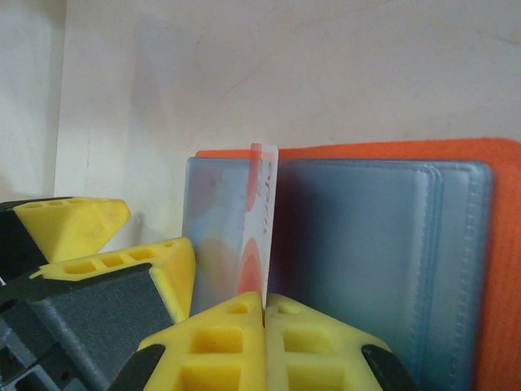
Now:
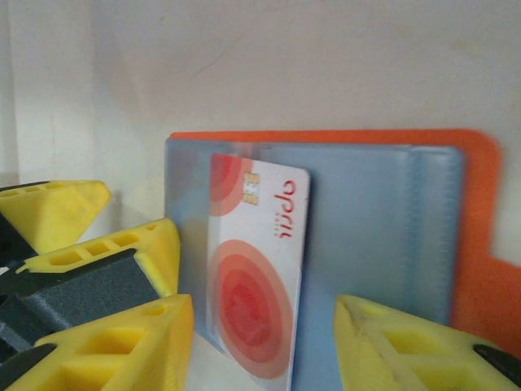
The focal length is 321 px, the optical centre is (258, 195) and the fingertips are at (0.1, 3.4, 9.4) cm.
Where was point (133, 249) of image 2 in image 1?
[149, 264]
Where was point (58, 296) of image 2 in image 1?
[68, 304]
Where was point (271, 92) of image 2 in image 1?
[302, 104]
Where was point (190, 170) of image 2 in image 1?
[211, 189]
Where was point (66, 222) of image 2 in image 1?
[84, 238]
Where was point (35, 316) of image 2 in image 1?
[42, 324]
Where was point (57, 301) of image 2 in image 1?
[66, 310]
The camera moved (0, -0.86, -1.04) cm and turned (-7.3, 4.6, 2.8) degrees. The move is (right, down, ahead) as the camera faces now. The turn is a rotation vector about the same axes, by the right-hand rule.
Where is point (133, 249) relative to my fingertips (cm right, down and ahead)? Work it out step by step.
Same point in image 1: (149, 264)
Lens distortion: small
With the camera's turn undone = (149, 264) rotated by (7.3, -4.6, -2.8) degrees = (125, 229)
Disparity in y = 229 − 249 = -20 px
Pixels from centre = 229 − 195 = 34 px
Depth = (focal length × move down − pixels from centre × move ahead) ÷ disparity = (321 × (-0.86) − 34 × (-1.04)) ÷ (-20) = (-276.06 − (-35.36)) ÷ (-20) = -240.7 ÷ (-20) = 12.0 cm
Right of the camera = (x − centre x) × depth ÷ focal length = (133 − 258) × 12.0 ÷ 321 = -4.7 cm
Down from the camera = (y − centre y) × depth ÷ focal length = (249 − 195) × 12.0 ÷ 321 = 2.0 cm
From the fingertips = (right, down, depth) − fingertips = (-4.7, 2.0, 12.0) − (0.1, 3.4, 9.4) = (-4.8, -1.4, 2.6) cm
If I closed now, would that point be between the fingertips? no
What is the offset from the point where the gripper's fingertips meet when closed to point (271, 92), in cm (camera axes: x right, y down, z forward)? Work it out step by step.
Same point in image 1: (302, 104)
Lens distortion: small
With the camera's turn undone = (302, 104) rotated by (7.3, -4.6, -2.8) degrees = (272, 57)
Disparity in y = 57 − 92 = -35 px
Pixels from centre = 57 − 195 = -138 px
Depth = (focal length × move down − pixels from centre × move ahead) ÷ disparity = (321 × (-0.86) − (-138) × (-1.04)) ÷ (-35) = (-276.06 − 143.52) ÷ (-35) = -419.58 ÷ (-35) = 12.0 cm
Right of the camera = (x − centre x) × depth ÷ focal length = (271 − 258) × 12.0 ÷ 321 = 0.5 cm
Down from the camera = (y − centre y) × depth ÷ focal length = (92 − 195) × 12.0 ÷ 321 = -3.9 cm
From the fingertips = (right, down, depth) − fingertips = (0.5, -3.9, 12.0) − (0.1, 3.4, 9.4) = (0.4, -7.3, 2.6) cm
If I closed now, would that point be between the fingertips? no
